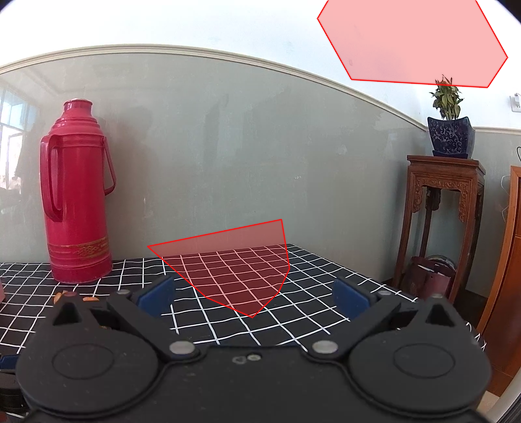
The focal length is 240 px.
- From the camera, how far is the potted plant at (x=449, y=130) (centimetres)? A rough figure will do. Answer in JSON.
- {"answer_cm": 63}
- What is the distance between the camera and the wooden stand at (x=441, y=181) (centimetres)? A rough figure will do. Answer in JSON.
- {"answer_cm": 67}
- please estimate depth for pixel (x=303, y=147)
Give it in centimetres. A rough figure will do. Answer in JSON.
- {"answer_cm": 69}
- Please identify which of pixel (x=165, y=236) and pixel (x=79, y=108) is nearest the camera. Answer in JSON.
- {"answer": "pixel (x=79, y=108)"}
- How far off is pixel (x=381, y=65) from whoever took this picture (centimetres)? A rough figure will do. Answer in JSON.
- {"answer_cm": 82}
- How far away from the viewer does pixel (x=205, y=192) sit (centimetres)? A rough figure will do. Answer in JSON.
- {"answer_cm": 59}
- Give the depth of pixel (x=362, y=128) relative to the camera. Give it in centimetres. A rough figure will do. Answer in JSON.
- {"answer_cm": 79}
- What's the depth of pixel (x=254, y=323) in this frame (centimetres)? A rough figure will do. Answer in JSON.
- {"answer_cm": 31}
